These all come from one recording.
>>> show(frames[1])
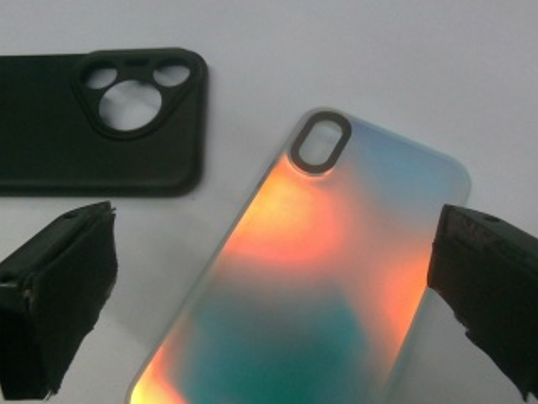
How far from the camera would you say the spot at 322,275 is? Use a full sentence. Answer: The camera sees the spot at 322,275 at a depth of 6 inches.
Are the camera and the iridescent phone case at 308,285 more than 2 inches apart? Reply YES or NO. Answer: YES
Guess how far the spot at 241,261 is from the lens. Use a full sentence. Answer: The camera depth at the spot at 241,261 is 6 inches.
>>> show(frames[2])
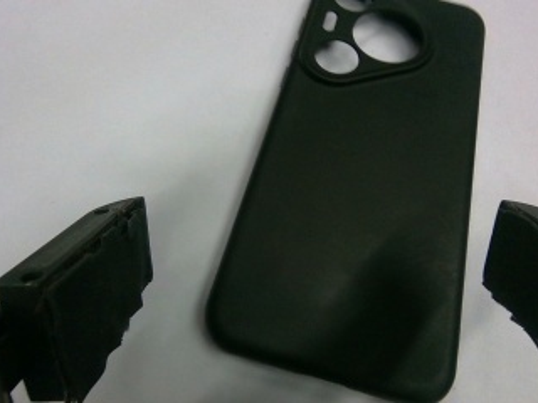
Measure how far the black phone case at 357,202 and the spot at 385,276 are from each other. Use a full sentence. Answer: Measured in 3D, the distance from the black phone case at 357,202 to the spot at 385,276 is 1 inch.
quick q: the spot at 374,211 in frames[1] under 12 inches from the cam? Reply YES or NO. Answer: YES
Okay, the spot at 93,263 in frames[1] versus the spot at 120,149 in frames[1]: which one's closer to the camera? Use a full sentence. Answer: Of the spot at 93,263 in frames[1] and the spot at 120,149 in frames[1], the lower depth value goes to the spot at 93,263 in frames[1].
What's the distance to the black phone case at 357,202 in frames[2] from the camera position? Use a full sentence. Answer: From where the picture was taken, the black phone case at 357,202 in frames[2] is about 5 inches away.
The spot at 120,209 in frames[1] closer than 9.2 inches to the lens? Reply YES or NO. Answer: YES
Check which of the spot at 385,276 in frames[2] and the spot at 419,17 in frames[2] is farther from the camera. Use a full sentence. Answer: Of the spot at 385,276 in frames[2] and the spot at 419,17 in frames[2], the one sitting further away is the spot at 419,17 in frames[2].
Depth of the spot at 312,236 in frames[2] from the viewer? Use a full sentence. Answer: The depth of the spot at 312,236 in frames[2] is 5 inches.
